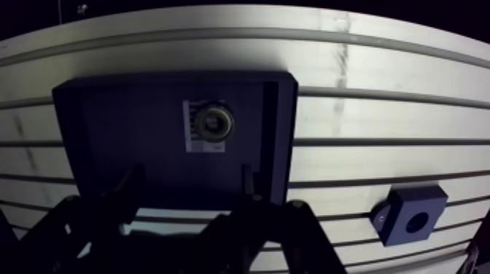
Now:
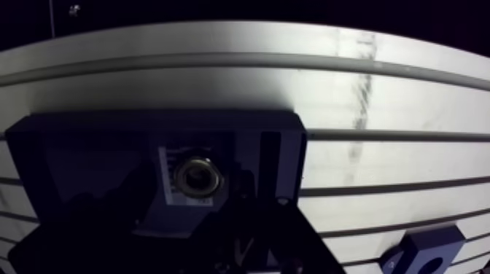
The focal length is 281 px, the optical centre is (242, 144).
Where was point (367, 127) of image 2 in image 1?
[347, 86]
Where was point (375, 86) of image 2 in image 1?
[351, 53]
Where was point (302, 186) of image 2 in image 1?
[296, 135]
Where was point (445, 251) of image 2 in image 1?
[430, 206]
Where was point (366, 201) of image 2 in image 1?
[352, 153]
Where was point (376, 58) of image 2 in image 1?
[350, 31]
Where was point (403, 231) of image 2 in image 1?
[389, 186]
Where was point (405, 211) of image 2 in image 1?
[388, 165]
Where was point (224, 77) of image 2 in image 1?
[234, 46]
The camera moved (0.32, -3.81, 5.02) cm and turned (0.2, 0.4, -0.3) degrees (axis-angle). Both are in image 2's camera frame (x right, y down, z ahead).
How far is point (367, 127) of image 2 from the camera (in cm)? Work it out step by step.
Match in image 1: (347, 86)
Lens distortion: too large to triangulate
Estimated depth ≈ 18.5 cm
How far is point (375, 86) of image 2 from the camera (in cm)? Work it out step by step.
Match in image 1: (351, 53)
Lens distortion: too large to triangulate
Estimated depth ≈ 17.0 cm
